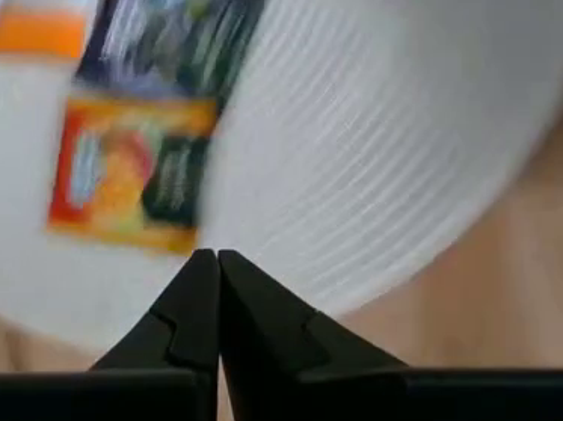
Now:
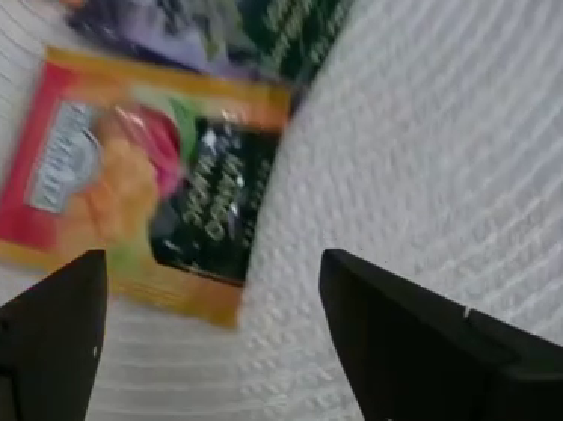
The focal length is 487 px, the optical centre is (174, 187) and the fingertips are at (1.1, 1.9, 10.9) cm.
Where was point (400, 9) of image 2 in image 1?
[284, 34]
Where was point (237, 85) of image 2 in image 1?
[182, 103]
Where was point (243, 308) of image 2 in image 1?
[197, 244]
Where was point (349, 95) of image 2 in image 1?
[253, 99]
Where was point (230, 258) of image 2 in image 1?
[184, 216]
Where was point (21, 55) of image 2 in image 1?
[52, 104]
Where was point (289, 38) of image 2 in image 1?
[211, 66]
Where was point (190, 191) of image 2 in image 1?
[160, 177]
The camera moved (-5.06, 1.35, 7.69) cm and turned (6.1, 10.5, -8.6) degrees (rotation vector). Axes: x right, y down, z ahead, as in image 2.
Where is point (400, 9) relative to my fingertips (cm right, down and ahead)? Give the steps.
Same point in image 1: (284, 34)
Lens distortion: small
Without the rotation = (284, 34) rotated by (-6.1, -10.5, 8.6) degrees = (208, 103)
Parallax in x = 208 - 400 = -192 px
Pixels from centre = 208 - 174 = 34 px
Depth = (focal length · move right - pixels from centre · move ahead) / parallax = (487 · (-5.06) - 34 · 7.69) / (-192) = (-2464.22 - 261.46) / (-192) = -2725.68 / (-192) = 14.2 cm
Right of the camera = (x - centre x) · depth / focal length = (400 - 174) · 14.2 / 487 = 6.6 cm
Down from the camera = (y - centre y) · depth / focal length = (9 - 187) · 14.2 / 487 = -5.2 cm
Offset = (right, down, depth) - fingertips = (6.6, -5.2, 14.2) - (1.1, 1.9, 10.9) = (5.5, -7.1, 3.3) cm
Would the fingertips close on that exact spot? no
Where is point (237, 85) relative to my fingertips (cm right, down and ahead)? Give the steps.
Same point in image 1: (182, 103)
Lens distortion: small
Without the rotation = (182, 103) rotated by (-6.1, -10.5, 8.6) degrees = (101, 150)
Parallax in x = 101 - 237 = -136 px
Pixels from centre = 101 - 174 = -73 px
Depth = (focal length · move right - pixels from centre · move ahead) / parallax = (487 · (-5.06) - (-73) · 7.69) / (-136) = (-2464.22 - (-561.37)) / (-136) = -1902.85 / (-136) = 14.0 cm
Right of the camera = (x - centre x) · depth / focal length = (237 - 174) · 14.0 / 487 = 1.8 cm
Down from the camera = (y - centre y) · depth / focal length = (85 - 187) · 14.0 / 487 = -2.9 cm
Offset = (right, down, depth) - fingertips = (1.8, -2.9, 14.0) - (1.1, 1.9, 10.9) = (0.7, -4.8, 3.1) cm
Would the fingertips close on that exact spot? no
